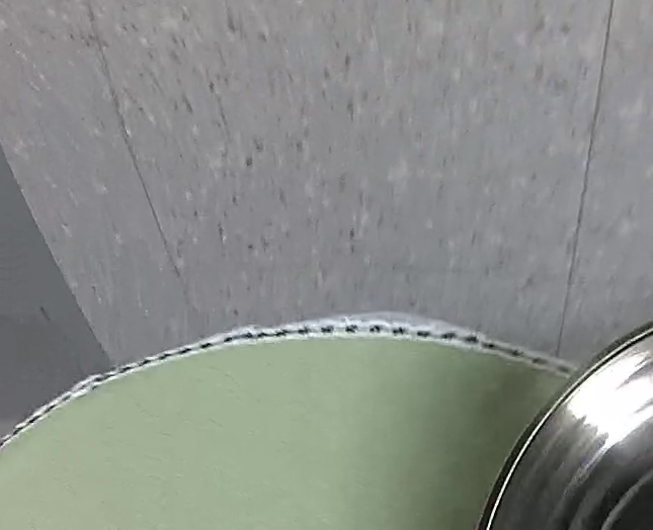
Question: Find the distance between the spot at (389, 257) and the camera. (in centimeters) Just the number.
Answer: 69

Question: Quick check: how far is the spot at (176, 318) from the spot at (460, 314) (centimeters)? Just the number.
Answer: 36

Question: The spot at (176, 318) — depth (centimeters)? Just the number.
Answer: 82

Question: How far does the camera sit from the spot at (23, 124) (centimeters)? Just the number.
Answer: 65

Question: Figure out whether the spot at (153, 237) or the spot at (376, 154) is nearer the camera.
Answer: spot at (376, 154)

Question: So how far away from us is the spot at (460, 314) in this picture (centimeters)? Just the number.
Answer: 73

